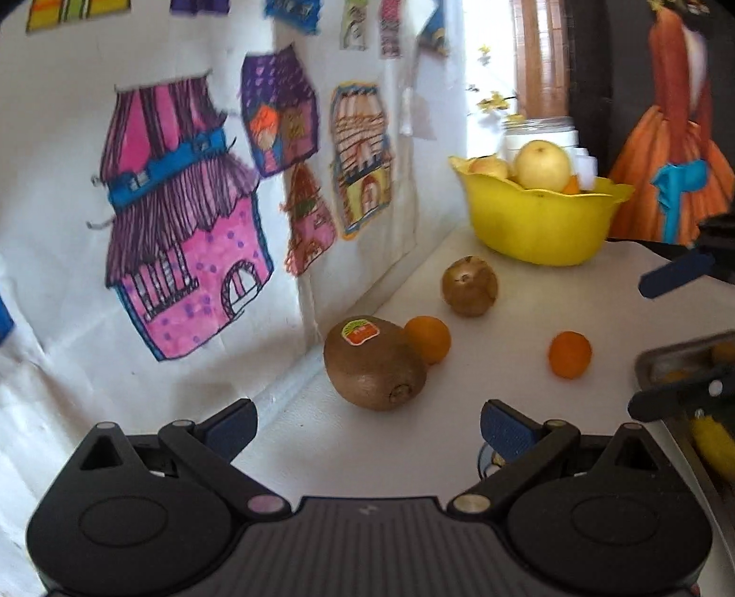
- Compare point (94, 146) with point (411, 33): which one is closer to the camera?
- point (94, 146)
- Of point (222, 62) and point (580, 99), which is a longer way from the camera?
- point (580, 99)
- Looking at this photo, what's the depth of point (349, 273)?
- 23.2 centimetres
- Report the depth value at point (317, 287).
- 20.2 centimetres
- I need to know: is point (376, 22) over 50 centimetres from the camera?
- no
